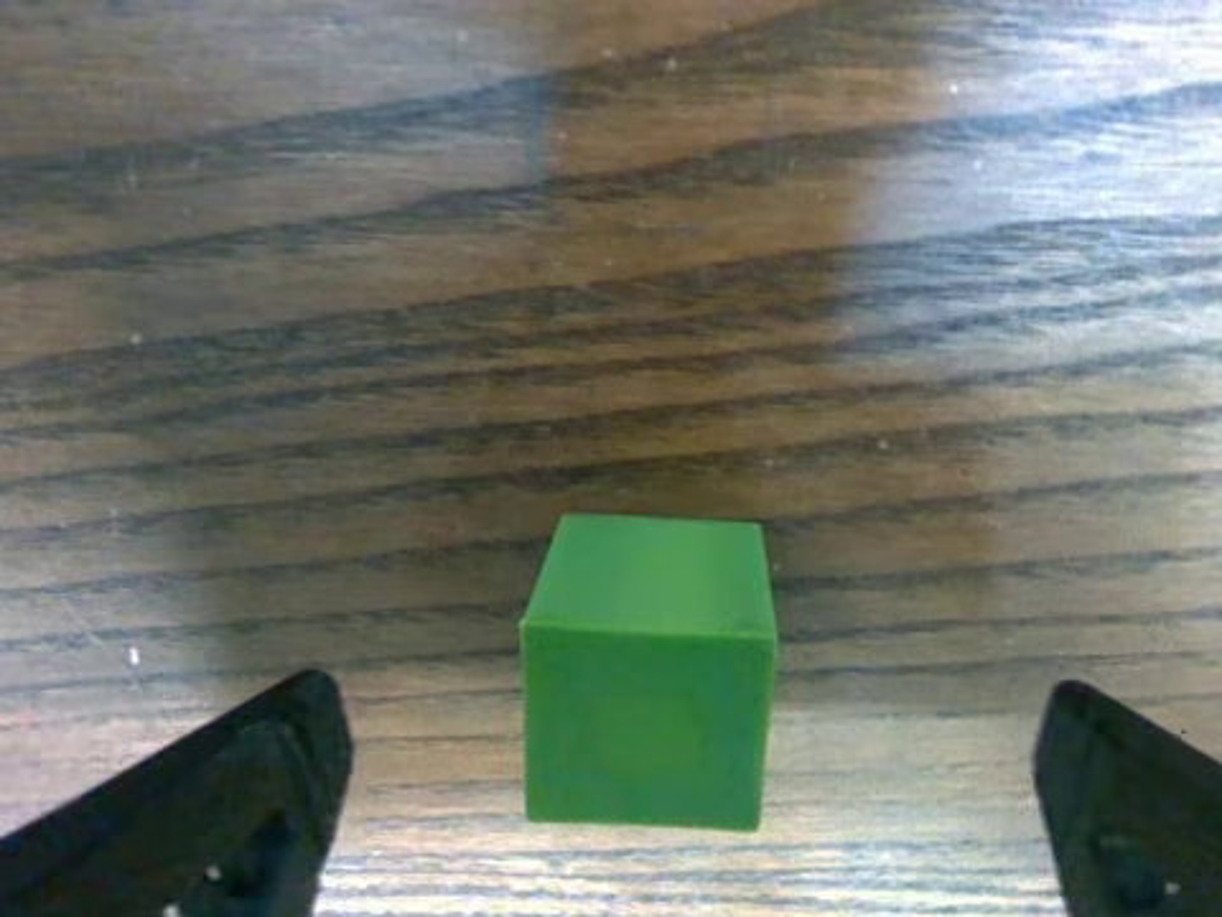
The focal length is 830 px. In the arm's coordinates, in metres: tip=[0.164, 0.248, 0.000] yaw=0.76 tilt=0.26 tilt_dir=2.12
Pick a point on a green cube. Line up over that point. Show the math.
Green cube: pixel (650, 668)
Spot straight below the gripper: (697, 713)
Gap right in the image ≈ -0.005 m
Gap up in the image ≈ 0.013 m
Image right, in the arm's axes = (cos(yaw), sin(yaw)) = (cos(0.76), sin(0.76)) = (0.725, 0.689)
Image up, in the arm's axes = (-sin(yaw), cos(yaw)) = (-0.689, 0.725)
Move = gap right × image right + gap up × image up = -0.005 × (0.725, 0.689) + 0.013 × (-0.689, 0.725) = (-0.013, 0.006) m
Goal = tip + move = (0.164, 0.248) + (-0.013, 0.006) = (0.151, 0.254) m
Length of the move = √((-0.013)² + 0.006²) = 0.014 m
Lined up before the move (within 0.02 m)? 0.014 < 0.02, so yes
